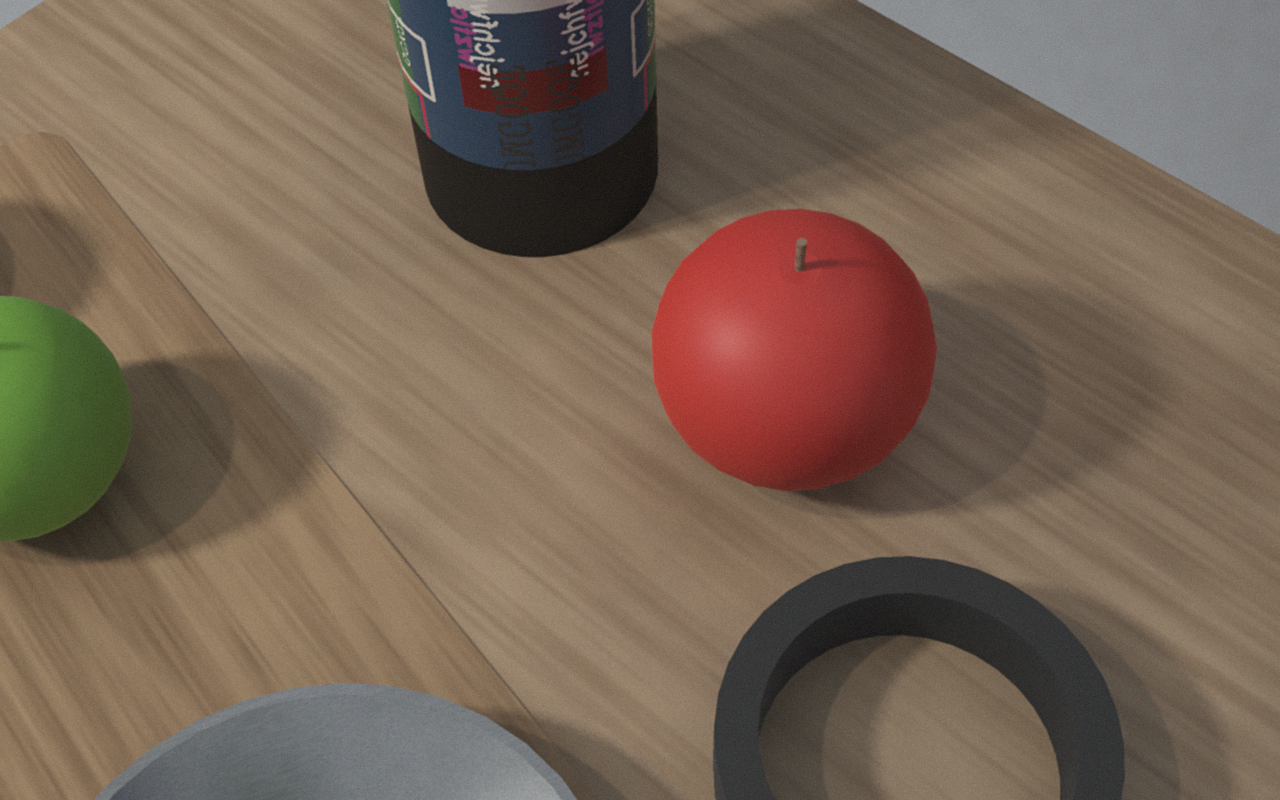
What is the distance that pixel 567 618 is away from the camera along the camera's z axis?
1.429 ft

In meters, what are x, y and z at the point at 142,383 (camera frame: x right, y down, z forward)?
(-0.147, -0.005, 0.482)

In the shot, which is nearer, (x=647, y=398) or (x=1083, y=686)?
(x=1083, y=686)

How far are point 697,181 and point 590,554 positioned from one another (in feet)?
0.456

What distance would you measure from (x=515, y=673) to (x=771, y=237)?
13.2cm

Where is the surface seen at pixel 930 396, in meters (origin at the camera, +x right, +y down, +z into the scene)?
(0.084, -0.001, 0.473)

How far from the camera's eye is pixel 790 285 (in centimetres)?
40.8

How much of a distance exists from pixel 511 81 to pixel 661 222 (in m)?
0.086

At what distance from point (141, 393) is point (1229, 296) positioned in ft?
1.067

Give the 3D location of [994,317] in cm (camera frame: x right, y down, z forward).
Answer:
(10.6, -2.5, 48.8)

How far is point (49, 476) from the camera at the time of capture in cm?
41.8

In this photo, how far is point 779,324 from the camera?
1.327 ft

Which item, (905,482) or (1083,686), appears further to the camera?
(905,482)

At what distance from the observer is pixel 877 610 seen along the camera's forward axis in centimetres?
41.7

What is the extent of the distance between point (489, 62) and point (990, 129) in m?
0.180

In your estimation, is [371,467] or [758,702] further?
[371,467]

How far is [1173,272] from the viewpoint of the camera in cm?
49.6

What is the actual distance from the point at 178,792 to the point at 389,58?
0.269 m

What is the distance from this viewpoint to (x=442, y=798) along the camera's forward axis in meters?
0.396

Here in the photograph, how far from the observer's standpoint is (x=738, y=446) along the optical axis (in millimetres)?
417

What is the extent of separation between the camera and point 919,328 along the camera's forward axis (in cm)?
41.8
